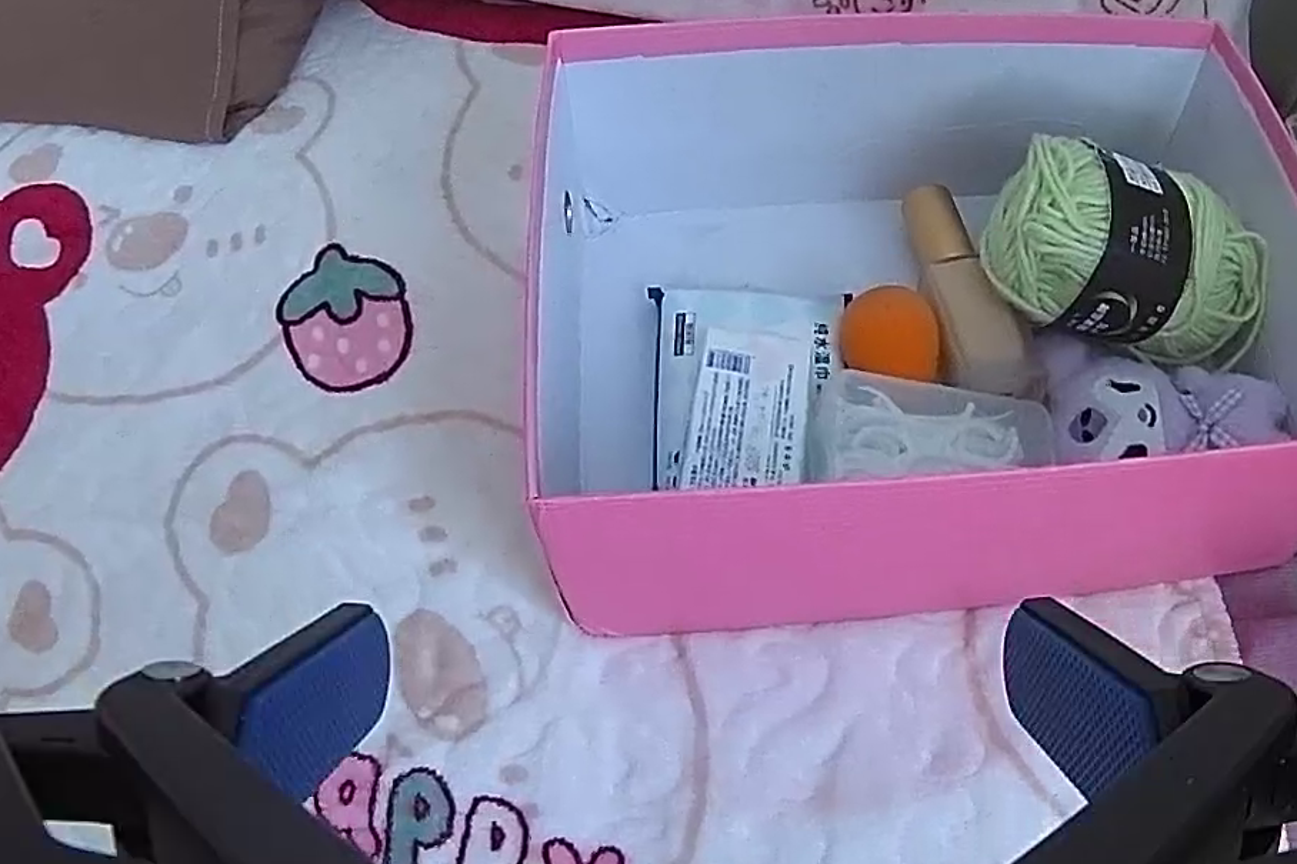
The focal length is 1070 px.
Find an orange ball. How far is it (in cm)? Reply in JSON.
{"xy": [892, 330], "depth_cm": 40.5}
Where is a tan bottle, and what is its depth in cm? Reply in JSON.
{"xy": [963, 287], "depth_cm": 41.0}
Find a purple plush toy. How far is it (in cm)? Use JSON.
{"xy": [1149, 409], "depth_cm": 37.1}
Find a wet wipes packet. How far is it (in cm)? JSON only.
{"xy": [734, 402], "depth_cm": 37.5}
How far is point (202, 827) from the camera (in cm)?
6.5
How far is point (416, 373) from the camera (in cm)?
43.7
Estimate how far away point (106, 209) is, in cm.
49.8
